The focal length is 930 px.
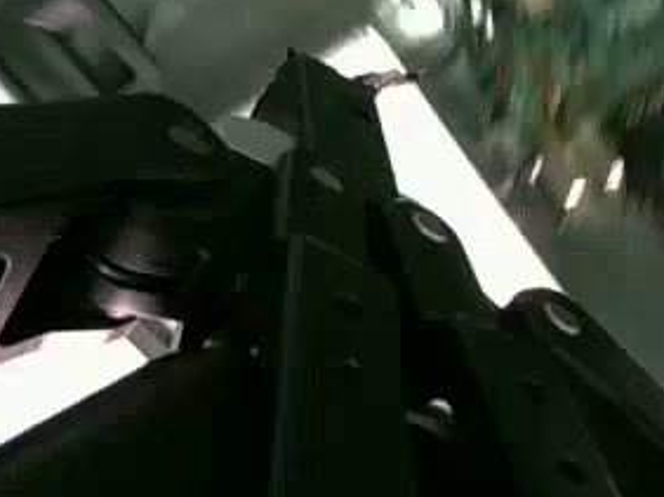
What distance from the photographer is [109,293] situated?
109 mm

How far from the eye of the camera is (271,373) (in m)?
0.08

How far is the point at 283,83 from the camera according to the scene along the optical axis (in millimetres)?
149

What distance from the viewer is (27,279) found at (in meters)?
0.10

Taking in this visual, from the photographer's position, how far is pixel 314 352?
0.272 ft

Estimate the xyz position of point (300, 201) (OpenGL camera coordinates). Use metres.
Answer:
(-0.004, 0.006, -0.111)

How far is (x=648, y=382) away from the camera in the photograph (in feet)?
0.38

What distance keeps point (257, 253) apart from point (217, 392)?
0.02m

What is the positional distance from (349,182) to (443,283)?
0.064 ft

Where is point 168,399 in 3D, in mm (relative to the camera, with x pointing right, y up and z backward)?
(-14, -13, -82)

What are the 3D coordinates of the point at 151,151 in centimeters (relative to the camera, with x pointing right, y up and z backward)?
(-2.1, 1.1, -10.6)

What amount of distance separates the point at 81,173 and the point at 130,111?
0.055 feet

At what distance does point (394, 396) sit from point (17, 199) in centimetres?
4.0

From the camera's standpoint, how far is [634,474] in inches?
4.23

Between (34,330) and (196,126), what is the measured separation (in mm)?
32

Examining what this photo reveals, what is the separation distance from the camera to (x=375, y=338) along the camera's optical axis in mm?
89

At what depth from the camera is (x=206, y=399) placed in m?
0.08
